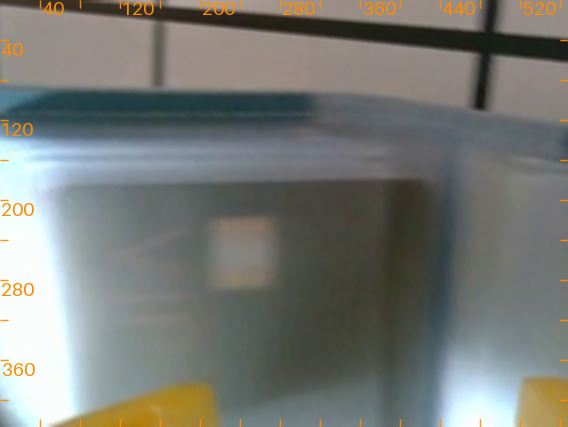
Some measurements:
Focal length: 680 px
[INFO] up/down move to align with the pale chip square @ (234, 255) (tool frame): Up 18 millimeters
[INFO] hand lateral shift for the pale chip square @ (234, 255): Left 19 millimeters
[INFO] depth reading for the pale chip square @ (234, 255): 96 millimeters
